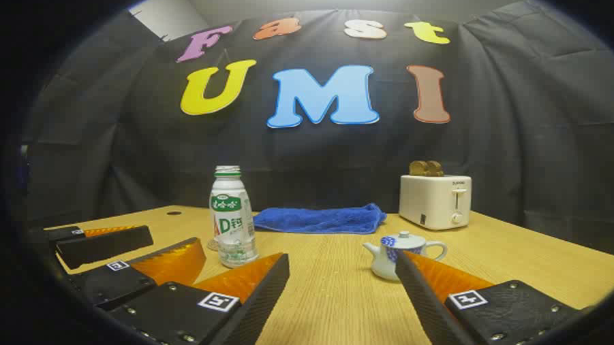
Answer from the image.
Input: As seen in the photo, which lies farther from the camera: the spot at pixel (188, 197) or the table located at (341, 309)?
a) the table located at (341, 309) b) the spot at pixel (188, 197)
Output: b
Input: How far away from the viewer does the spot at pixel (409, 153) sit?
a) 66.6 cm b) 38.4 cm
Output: a
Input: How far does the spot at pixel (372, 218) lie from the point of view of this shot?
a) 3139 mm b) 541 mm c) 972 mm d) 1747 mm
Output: b
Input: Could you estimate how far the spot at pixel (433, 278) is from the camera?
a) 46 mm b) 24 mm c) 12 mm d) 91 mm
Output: d
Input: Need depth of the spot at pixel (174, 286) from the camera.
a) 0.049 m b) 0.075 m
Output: b
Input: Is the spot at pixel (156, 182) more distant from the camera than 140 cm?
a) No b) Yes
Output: a
